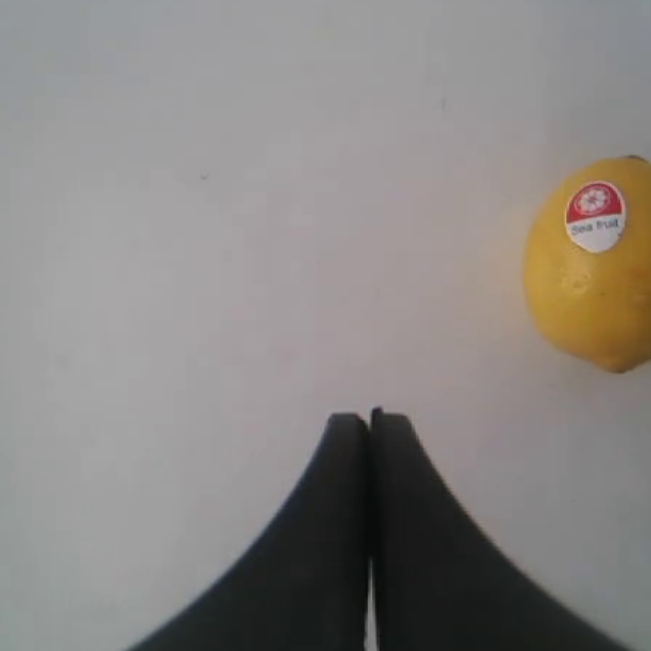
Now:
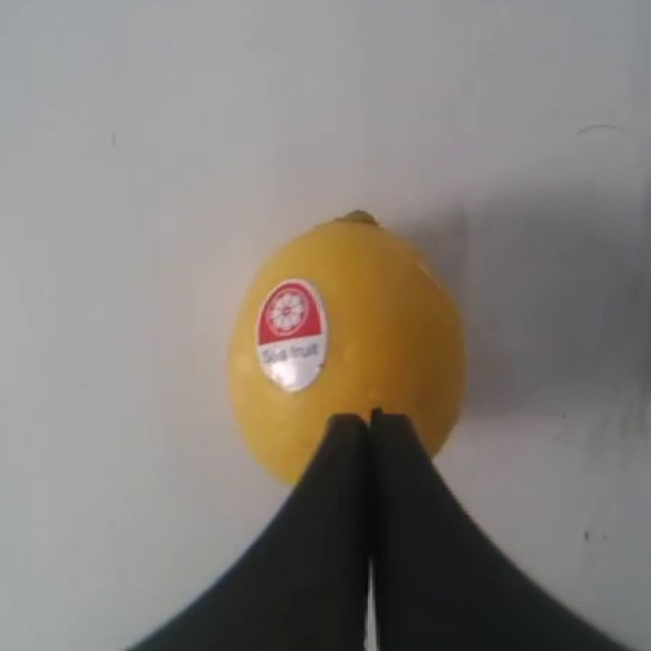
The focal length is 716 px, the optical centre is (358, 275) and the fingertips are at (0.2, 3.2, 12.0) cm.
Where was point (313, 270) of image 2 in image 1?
[611, 176]
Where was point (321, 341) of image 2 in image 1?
[620, 218]
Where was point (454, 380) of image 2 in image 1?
out of view
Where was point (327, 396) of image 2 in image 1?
[622, 258]
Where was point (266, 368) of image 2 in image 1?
[574, 238]
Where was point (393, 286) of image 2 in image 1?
out of view
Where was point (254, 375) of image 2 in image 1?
[560, 249]
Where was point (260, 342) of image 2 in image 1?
[569, 221]
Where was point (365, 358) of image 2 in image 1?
out of view
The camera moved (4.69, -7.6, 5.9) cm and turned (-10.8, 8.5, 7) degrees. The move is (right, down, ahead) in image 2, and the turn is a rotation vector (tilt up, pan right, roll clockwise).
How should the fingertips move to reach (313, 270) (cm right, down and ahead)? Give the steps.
Same point in image 1: (611, 176)
Lens distortion: small
Corrected for the turn = (611, 176) rotated by (10.8, -8.5, -7) degrees = (484, 16)
Parallax in y = 16 - 270 = -254 px
Pixels from centre = 16 - 275 = -259 px
Depth = (focal length · move down - pixels from centre · move ahead) / parallax = (716 · (-7.6) - (-259) · 5.9) / (-254) = (-5441.6 - (-1528.1)) / (-254) = -3913.5 / (-254) = 15.4 cm
Right of the camera = (x - centre x) · depth / focal length = (313 - 358) · 15.4 / 716 = -1.0 cm
Down from the camera = (y - centre y) · depth / focal length = (270 - 275) · 15.4 / 716 = -0.1 cm
From the fingertips = (right, down, depth) - fingertips = (-1.0, -0.1, 15.4) - (0.2, 3.2, 12.0) = (-1.2, -3.3, 3.4) cm
Between the fingers? no
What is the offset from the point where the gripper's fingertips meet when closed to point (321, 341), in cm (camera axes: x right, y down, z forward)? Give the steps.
Same point in image 1: (620, 218)
Lens distortion: small
Corrected for the turn = (620, 218) rotated by (10.8, -8.5, -7) degrees = (495, 58)
Parallax in y = 58 - 341 = -283 px
Pixels from centre = 58 - 275 = -217 px
Depth = (focal length · move down - pixels from centre · move ahead) / parallax = (716 · (-7.6) - (-217) · 5.9) / (-283) = (-5441.6 - (-1280.3)) / (-283) = -4161.3 / (-283) = 14.7 cm
Right of the camera = (x - centre x) · depth / focal length = (321 - 358) · 14.7 / 716 = -0.8 cm
Down from the camera = (y - centre y) · depth / focal length = (341 - 275) · 14.7 / 716 = 1.4 cm
From the fingertips = (right, down, depth) - fingertips = (-0.8, 1.4, 14.7) - (0.2, 3.2, 12.0) = (-1.0, -1.8, 2.7) cm
Between the fingers? no
